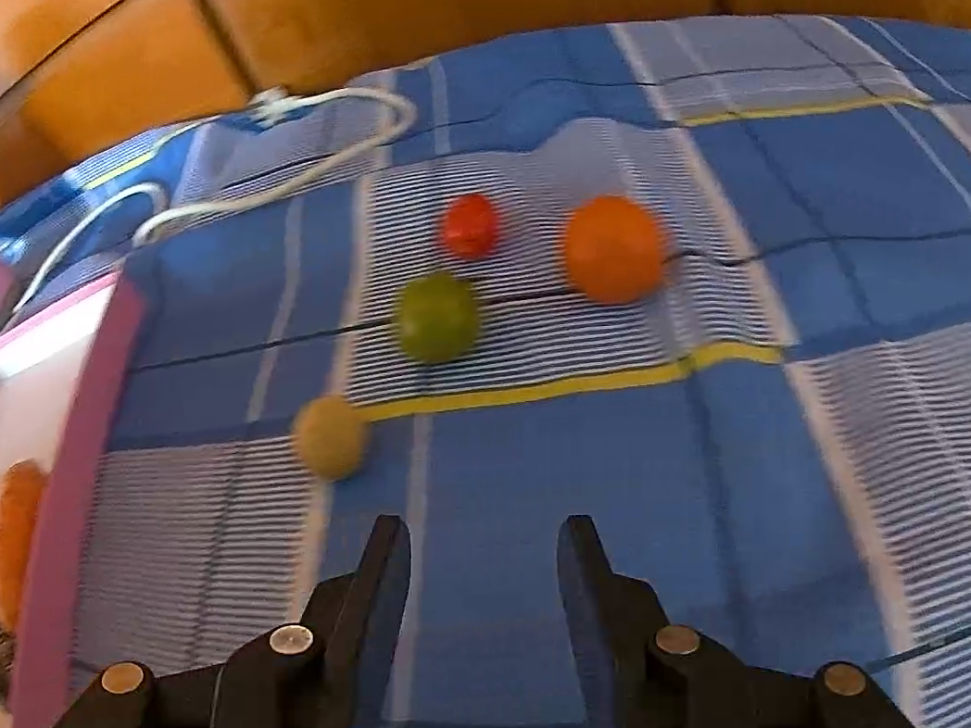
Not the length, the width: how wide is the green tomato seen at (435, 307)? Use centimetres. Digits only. 3.0
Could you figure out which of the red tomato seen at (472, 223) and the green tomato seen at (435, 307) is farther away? red tomato
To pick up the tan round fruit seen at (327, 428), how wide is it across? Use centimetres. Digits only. 2.6
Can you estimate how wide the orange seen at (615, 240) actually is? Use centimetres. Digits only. 3.6
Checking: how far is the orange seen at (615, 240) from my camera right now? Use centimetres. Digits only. 18.8
